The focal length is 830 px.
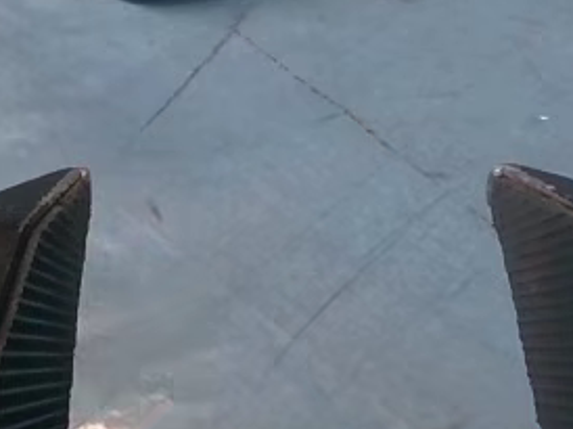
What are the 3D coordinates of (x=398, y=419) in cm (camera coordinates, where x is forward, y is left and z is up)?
(15.6, -1.9, -3.6)

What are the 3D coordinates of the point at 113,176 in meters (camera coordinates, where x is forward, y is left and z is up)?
(0.220, 0.046, 0.010)

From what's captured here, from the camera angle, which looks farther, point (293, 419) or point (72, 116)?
point (72, 116)

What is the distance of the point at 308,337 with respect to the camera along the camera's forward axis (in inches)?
6.78

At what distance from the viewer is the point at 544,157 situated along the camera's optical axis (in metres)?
0.203

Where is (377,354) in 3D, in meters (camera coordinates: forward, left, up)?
(0.167, -0.017, -0.026)

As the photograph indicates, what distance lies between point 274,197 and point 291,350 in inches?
1.83

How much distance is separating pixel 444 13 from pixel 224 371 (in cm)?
13.5

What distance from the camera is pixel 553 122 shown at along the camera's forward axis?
8.29 inches

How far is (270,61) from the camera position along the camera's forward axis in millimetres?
245

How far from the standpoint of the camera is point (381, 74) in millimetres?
234

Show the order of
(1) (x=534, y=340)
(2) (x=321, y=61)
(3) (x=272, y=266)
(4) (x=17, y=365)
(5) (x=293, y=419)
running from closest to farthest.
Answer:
(4) (x=17, y=365)
(1) (x=534, y=340)
(5) (x=293, y=419)
(3) (x=272, y=266)
(2) (x=321, y=61)

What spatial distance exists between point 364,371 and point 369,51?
4.30 inches

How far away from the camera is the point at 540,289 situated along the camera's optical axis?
0.315 feet

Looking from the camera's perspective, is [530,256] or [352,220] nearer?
[530,256]

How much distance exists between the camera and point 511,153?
20.5 centimetres

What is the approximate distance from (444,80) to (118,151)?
9.2 centimetres

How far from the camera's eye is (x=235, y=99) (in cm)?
23.6

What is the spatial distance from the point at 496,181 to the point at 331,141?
111 millimetres

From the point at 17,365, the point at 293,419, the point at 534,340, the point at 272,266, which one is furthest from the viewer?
the point at 272,266

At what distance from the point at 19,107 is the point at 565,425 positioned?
0.200 metres

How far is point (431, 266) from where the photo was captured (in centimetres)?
18.1

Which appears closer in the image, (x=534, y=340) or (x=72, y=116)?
(x=534, y=340)
